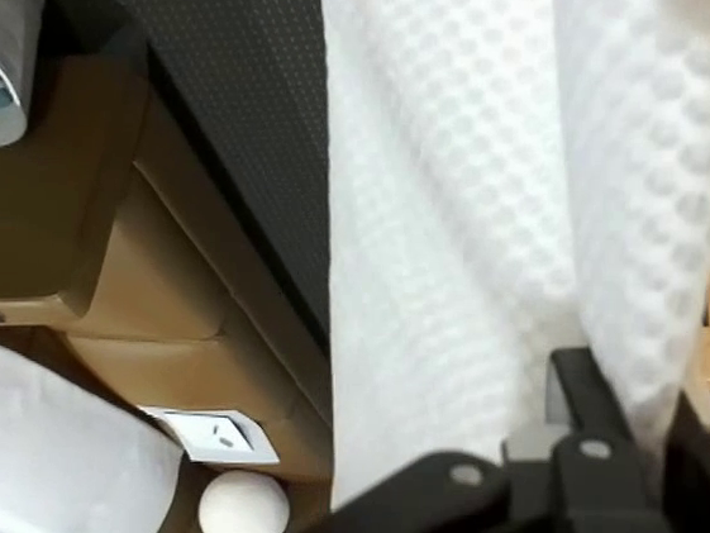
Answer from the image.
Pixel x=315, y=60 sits 203 centimetres from the camera.
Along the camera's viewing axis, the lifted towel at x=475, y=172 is 17 centimetres out.
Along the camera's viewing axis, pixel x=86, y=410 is 271 centimetres out.
